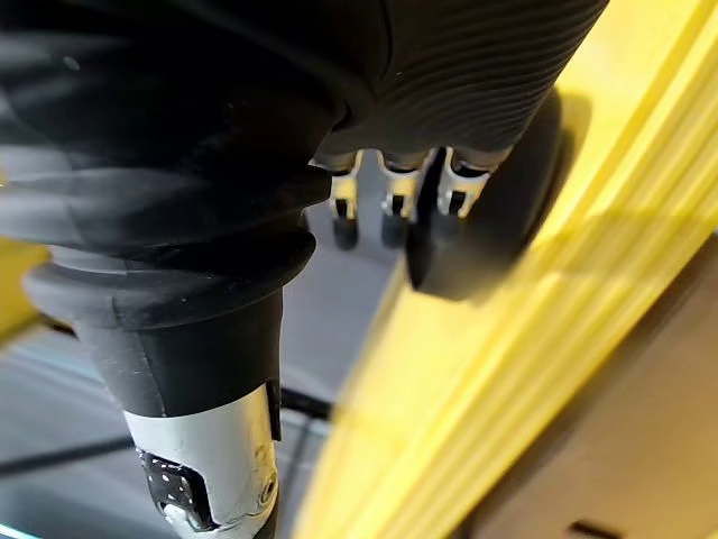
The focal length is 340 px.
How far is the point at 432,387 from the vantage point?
0.207 m

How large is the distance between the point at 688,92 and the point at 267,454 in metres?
0.159

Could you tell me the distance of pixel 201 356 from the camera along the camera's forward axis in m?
0.055

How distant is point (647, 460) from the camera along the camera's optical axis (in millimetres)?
199

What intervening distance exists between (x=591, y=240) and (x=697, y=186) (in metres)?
0.036

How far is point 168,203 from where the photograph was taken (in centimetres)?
4.3

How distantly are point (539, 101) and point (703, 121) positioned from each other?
7.4 cm

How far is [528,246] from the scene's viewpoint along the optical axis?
151 mm

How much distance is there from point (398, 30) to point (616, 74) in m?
0.117

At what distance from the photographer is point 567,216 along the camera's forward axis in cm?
12.7

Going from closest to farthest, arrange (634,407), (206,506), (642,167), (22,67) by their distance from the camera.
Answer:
(22,67)
(206,506)
(642,167)
(634,407)

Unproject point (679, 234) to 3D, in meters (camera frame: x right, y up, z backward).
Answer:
(0.120, 0.020, -0.123)

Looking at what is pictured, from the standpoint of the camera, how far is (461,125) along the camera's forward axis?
3.14 inches

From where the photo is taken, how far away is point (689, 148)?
11.0 cm

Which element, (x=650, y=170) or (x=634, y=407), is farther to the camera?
(x=634, y=407)

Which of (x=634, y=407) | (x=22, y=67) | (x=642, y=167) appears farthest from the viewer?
(x=634, y=407)

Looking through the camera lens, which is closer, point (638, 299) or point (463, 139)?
point (463, 139)

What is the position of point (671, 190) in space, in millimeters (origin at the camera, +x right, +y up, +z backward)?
(111, 34, -116)

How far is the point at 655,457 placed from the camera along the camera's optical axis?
198 mm

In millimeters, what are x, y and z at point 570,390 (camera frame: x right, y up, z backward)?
(104, -49, -163)

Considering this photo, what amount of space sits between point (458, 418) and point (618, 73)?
159 mm

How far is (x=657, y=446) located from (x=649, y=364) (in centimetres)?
7.0

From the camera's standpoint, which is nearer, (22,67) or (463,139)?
(22,67)
